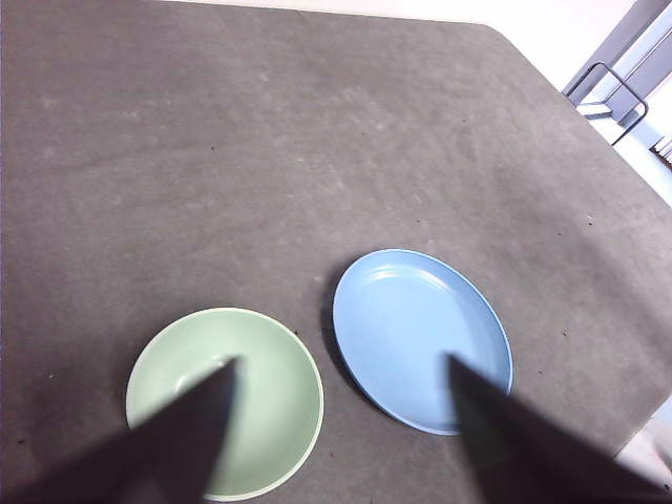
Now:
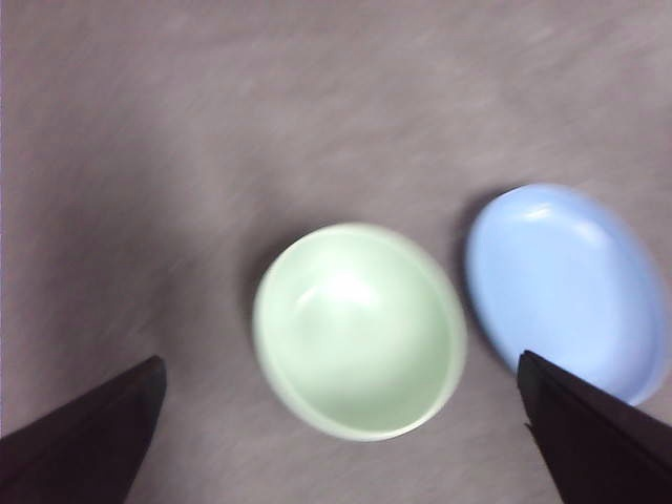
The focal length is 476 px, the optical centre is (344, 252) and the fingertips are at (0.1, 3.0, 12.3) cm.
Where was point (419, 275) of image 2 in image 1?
[286, 341]
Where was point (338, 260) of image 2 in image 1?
[211, 340]
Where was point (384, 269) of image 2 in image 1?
[255, 341]
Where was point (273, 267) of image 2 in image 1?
[141, 354]
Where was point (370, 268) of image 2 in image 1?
[242, 342]
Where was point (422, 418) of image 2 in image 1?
[295, 467]
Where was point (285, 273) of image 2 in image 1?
[157, 357]
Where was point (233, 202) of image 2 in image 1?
[107, 306]
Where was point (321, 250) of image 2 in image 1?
[193, 332]
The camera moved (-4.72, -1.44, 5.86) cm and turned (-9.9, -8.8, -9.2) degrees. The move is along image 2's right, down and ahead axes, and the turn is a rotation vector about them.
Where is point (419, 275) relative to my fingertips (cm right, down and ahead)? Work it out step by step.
Same point in image 1: (286, 341)
Lens distortion: small
With the camera's turn undone = (286, 341) rotated by (9.9, 8.8, 9.2) degrees = (353, 253)
Disparity in x = 353 - 419 = -66 px
Pixels from centre = 353 - 344 = 9 px
Depth = (focal length · move right - pixels from centre · move ahead) / disparity = (476 · (-4.72) - 9 · 5.86) / (-66) = (-2246.72 - 52.74) / (-66) = -2299.46 / (-66) = 34.8 cm
Right of the camera = (x - centre x) · depth / focal length = (419 - 344) · 34.8 / 476 = 5.5 cm
Down from the camera = (y - centre y) · depth / focal length = (275 - 252) · 34.8 / 476 = 1.7 cm
Offset = (right, down, depth) - fingertips = (5.5, 1.7, 34.8) - (0.1, 3.0, 12.3) = (5.4, -1.3, 22.5) cm
Would the fingertips close on that exact spot? no
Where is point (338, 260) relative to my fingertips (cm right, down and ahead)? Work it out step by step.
Same point in image 1: (211, 340)
Lens distortion: small
With the camera's turn undone = (211, 340) rotated by (9.9, 8.8, 9.2) degrees = (283, 240)
Disparity in x = 283 - 338 = -55 px
Pixels from centre = 283 - 344 = -61 px
Depth = (focal length · move right - pixels from centre · move ahead) / disparity = (476 · (-4.72) - (-61) · 5.86) / (-55) = (-2246.72 - (-357.46)) / (-55) = -1889.26 / (-55) = 34.4 cm
Right of the camera = (x - centre x) · depth / focal length = (338 - 344) · 34.4 / 476 = -0.4 cm
Down from the camera = (y - centre y) · depth / focal length = (260 - 252) · 34.4 / 476 = 0.6 cm
Offset = (right, down, depth) - fingertips = (-0.4, 0.6, 34.4) - (0.1, 3.0, 12.3) = (-0.5, -2.4, 22.1) cm
Would the fingertips close on that exact spot? no
